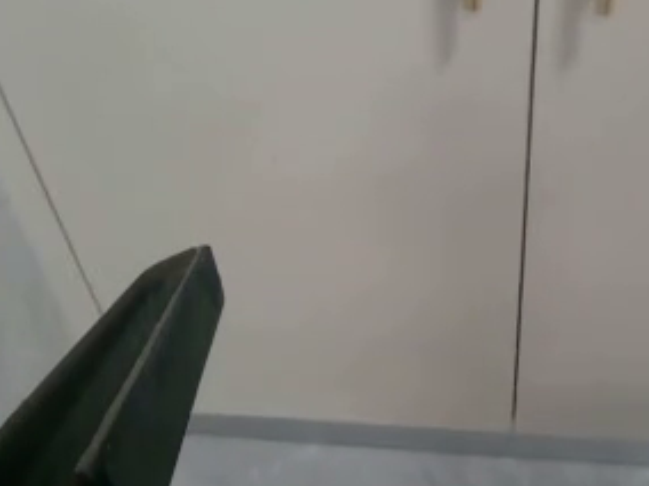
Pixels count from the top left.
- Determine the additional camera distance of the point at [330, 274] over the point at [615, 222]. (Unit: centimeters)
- 9.1 cm
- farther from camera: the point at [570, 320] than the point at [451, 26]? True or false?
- true
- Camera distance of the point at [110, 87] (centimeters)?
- 59.0 cm
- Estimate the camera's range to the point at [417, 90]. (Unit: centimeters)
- 53.7 cm
